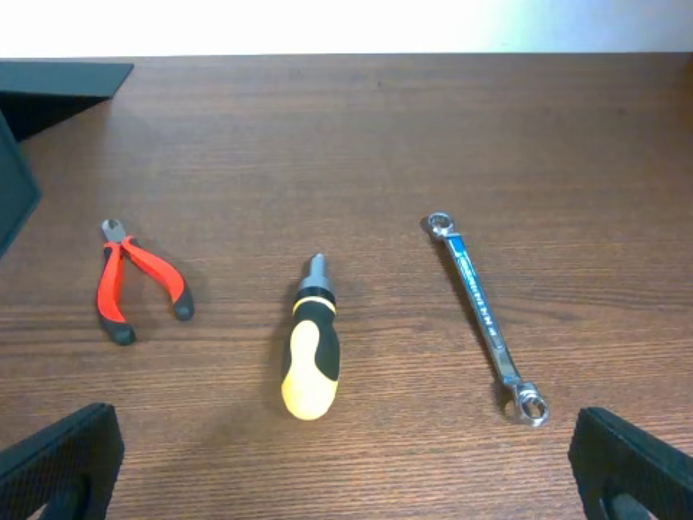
Measured across, the screwdriver at (312,348) comes to 0.024 m.
Relative to the camera, the screwdriver at (312,348) sits at a depth of 0.235 m.
